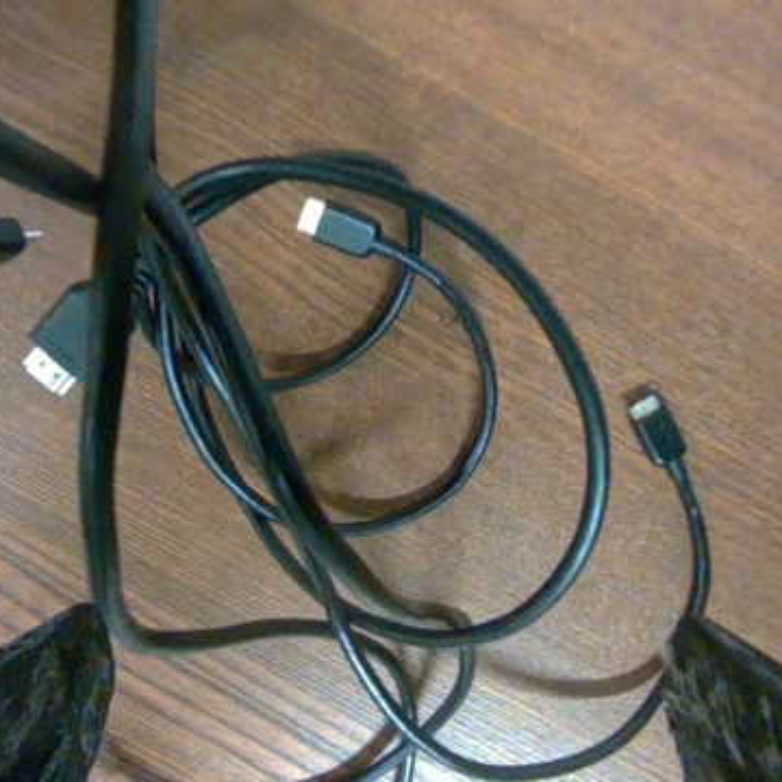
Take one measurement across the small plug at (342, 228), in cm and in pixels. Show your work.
Physical span ~ 3.2 cm
Edge pixels: (302, 215), (376, 240)
Span in the image = sqrt((376 - 302)**2 + (240 - 215)**2) = 78 px
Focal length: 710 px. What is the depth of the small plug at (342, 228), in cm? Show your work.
Distance = focal length * physical span / span in the image = 710 * 3.2 / 78 = 29.1 cm
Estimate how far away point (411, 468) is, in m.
0.282
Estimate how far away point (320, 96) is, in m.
0.280
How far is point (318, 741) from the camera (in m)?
0.279
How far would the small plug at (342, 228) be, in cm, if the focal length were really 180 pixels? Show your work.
Distance = focal length * physical span / span in the image = 180 * 3.2 / 78 = 7.4 cm
